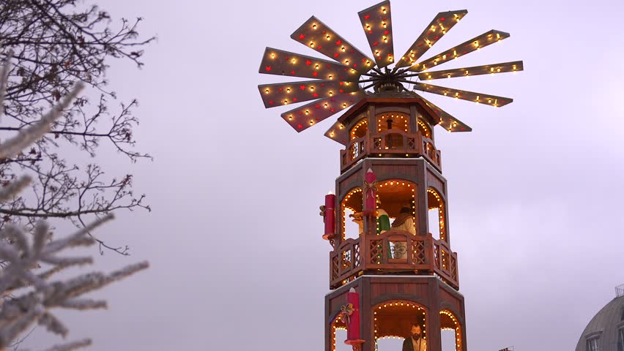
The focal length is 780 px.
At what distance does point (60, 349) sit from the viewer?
12.8ft

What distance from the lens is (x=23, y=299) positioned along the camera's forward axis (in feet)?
12.1

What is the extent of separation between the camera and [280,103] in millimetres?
21891

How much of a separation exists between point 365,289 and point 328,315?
1964 millimetres

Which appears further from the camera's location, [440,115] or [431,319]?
[440,115]

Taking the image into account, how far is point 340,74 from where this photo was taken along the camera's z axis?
21.6 meters

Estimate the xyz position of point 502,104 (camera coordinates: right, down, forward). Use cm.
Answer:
(569, -213, 2323)

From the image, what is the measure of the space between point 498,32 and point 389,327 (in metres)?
8.79

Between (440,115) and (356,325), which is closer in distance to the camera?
(356,325)

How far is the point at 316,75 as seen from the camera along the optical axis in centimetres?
2138

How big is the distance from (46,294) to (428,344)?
15736 mm

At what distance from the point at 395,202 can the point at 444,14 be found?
5.58 meters

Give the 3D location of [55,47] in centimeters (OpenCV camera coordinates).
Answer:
(-279, -139, 847)

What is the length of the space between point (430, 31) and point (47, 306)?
18430 mm

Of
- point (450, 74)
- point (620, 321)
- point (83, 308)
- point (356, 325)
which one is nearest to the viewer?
point (83, 308)

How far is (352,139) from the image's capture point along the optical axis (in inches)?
881

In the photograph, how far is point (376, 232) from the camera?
67.7ft

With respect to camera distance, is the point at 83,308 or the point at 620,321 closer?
the point at 83,308

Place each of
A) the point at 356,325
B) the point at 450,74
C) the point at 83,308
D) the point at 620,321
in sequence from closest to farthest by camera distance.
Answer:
the point at 83,308 → the point at 356,325 → the point at 450,74 → the point at 620,321

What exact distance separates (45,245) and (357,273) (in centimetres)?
1632

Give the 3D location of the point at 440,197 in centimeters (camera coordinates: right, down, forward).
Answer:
(356, 60, 2159)

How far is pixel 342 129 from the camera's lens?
2478 cm

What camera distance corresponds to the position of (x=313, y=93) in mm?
21703
